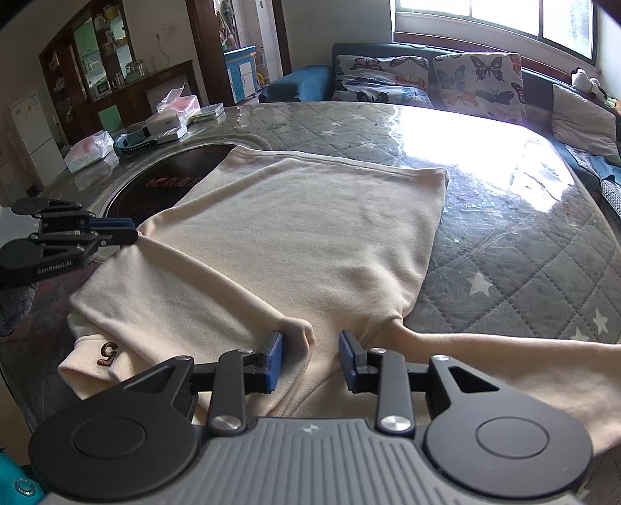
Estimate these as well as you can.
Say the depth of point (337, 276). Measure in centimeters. 20.5 cm.
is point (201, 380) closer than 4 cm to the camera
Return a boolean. False
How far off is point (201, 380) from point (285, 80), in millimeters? 1588 mm.
